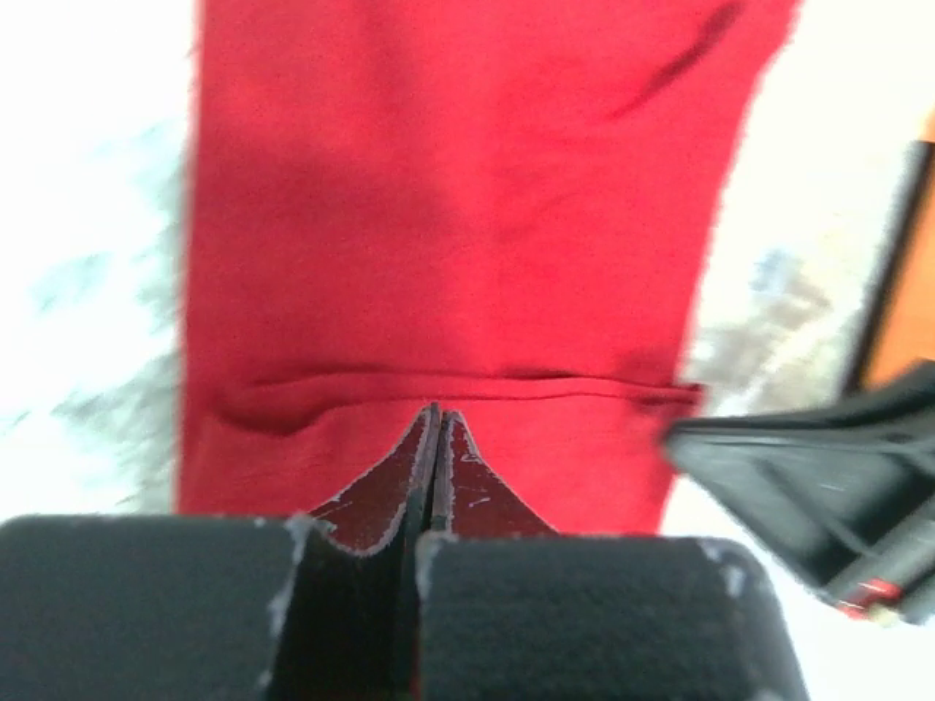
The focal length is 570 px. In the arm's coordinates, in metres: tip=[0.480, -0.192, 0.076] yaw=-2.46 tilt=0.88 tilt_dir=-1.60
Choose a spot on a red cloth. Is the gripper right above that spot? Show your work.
Red cloth: at (456, 196)
Where the gripper would land: (354, 376)
Gap right in the image: about 0.038 m
Gap up in the image: about 0.058 m
Image right, in the arm's axes = (cos(yaw), sin(yaw)) = (cos(-2.46), sin(-2.46)) = (-0.777, -0.630)
Image up, in the arm's axes = (-sin(yaw), cos(yaw)) = (0.630, -0.777)
Move = gap right * image right + gap up * image up = 0.038 * (-0.777, -0.630) + 0.058 * (0.630, -0.777) = (0.007, -0.069) m
Goal = tip + move = (0.480, -0.192) + (0.007, -0.069) = (0.487, -0.261) m
Distance to move = sqrt(0.007^2 + (-0.069)^2) = 0.069 m
Lined up (within 0.02 m)? 0.069 >= 0.02, so no
